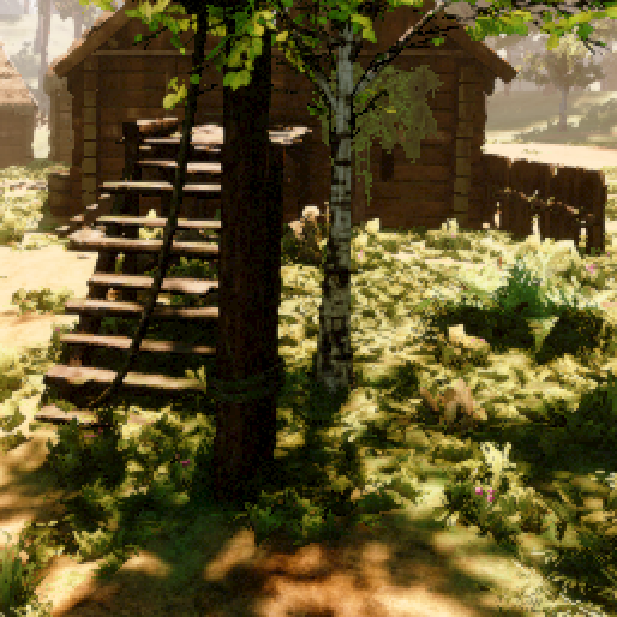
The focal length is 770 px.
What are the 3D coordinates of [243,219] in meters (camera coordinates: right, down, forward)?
(-0.40, -0.55, 4.61)

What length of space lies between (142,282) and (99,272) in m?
0.50

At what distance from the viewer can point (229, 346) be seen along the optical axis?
4.79 metres

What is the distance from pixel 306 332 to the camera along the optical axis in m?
7.46

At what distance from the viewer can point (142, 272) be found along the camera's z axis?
370 inches

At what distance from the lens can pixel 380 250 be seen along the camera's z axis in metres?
10.1

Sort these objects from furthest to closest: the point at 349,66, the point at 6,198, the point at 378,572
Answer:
the point at 6,198 > the point at 349,66 > the point at 378,572

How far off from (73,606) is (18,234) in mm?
10001

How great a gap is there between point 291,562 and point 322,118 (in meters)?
12.7

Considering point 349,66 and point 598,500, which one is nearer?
point 598,500

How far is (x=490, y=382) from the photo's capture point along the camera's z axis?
6.56 metres

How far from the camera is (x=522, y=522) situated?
187 inches

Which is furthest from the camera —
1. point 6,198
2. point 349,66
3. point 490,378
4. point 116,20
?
point 6,198

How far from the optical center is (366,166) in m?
16.3

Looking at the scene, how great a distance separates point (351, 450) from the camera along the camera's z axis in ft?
18.2

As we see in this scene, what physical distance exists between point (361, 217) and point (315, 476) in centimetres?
1181

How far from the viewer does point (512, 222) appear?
15143 millimetres

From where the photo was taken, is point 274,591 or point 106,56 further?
point 106,56

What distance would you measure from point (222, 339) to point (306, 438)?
1.24 metres

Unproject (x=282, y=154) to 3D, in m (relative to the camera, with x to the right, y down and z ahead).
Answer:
(-0.18, -0.99, 4.89)

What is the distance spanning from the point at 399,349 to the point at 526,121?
144ft

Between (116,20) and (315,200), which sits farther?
(315,200)

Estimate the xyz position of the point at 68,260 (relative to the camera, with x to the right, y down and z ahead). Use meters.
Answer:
(-3.33, -0.67, 10.27)
